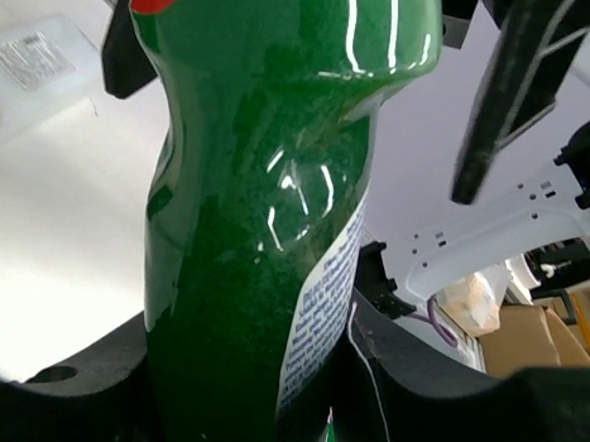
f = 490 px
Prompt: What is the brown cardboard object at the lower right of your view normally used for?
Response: Packing, storing or shipping things

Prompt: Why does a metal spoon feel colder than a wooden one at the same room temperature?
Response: Metal conducts heat away from your skin faster than wood does.

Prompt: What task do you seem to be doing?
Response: You seem to be holding or grasping a shiny green item with your gripper.

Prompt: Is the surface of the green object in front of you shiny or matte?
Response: The green object's surface is shiny, with bright reflections on it.

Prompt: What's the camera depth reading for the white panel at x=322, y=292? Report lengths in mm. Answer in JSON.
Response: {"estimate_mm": 76}

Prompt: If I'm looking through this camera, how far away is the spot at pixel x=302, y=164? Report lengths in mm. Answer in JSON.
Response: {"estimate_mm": 65}

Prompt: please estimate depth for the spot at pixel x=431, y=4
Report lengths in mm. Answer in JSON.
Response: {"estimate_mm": 66}

